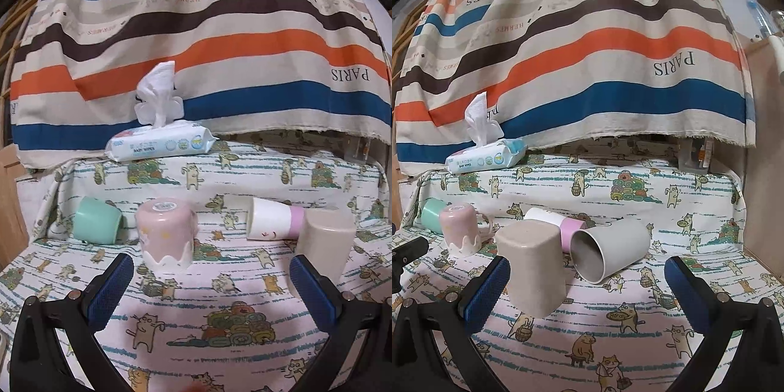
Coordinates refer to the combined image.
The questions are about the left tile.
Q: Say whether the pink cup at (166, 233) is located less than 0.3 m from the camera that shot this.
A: yes
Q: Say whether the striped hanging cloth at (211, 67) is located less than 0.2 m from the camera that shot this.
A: no
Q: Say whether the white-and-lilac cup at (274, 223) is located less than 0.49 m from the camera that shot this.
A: yes
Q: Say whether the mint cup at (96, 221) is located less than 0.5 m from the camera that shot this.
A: yes
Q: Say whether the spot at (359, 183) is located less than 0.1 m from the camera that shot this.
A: no
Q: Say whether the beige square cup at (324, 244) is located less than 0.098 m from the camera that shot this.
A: no
